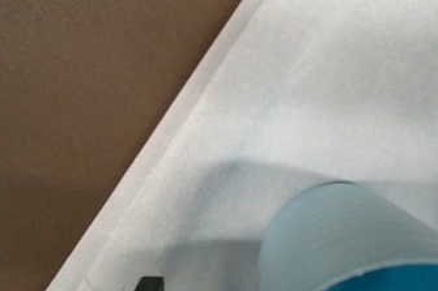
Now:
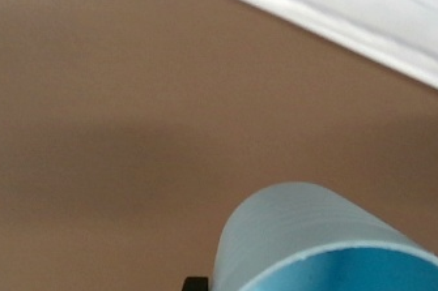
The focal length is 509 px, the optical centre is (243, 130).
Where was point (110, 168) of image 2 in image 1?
out of view
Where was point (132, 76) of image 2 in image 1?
out of view
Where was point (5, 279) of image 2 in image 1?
out of view
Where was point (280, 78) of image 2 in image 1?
out of view
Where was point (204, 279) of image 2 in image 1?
on the gripper
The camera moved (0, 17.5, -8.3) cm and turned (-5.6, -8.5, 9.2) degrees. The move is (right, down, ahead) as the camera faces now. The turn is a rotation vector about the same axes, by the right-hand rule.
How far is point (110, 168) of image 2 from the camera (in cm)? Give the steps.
Match in image 1: out of view, so can't triangulate
Estimated depth ≈ 34.6 cm
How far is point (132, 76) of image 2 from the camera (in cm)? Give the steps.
Match in image 1: out of view, so can't triangulate
Estimated depth ≈ 32.6 cm
